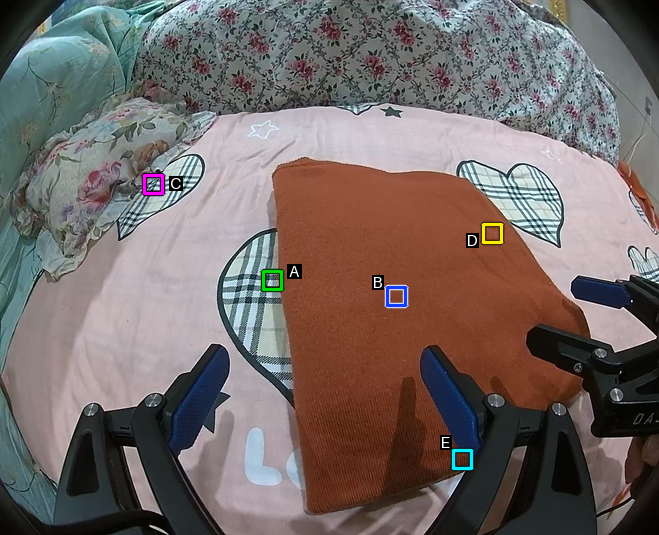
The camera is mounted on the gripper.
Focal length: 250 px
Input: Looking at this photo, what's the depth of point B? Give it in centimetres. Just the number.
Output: 16
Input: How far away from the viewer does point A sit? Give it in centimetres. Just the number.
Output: 23
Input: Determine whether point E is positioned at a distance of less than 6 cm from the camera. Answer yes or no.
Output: No
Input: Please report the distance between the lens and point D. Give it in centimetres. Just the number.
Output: 19
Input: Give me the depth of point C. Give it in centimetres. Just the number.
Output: 35
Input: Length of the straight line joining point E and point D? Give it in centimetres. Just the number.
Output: 19
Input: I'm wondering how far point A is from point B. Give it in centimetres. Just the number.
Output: 11
